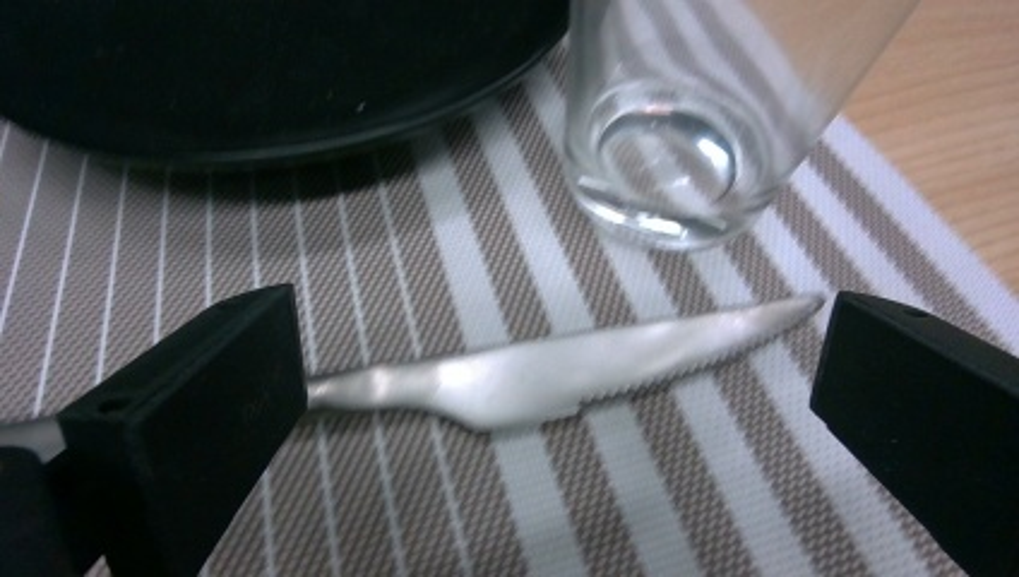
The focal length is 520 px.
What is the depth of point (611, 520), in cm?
11.2
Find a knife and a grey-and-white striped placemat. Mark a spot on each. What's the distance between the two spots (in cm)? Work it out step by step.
Knife: at (517, 385), depth ≈ 12.4 cm
Grey-and-white striped placemat: at (428, 239), depth ≈ 15.1 cm
Offset across the image ≈ 4.5 cm
Depth offset = 15.1 - 12.4 = 2.7 cm
Total distance = √(offset across the image² + depth offset²) = √(4.5² + 2.7²) = 5.2 cm
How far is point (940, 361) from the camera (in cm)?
6.5
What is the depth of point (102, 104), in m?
0.16
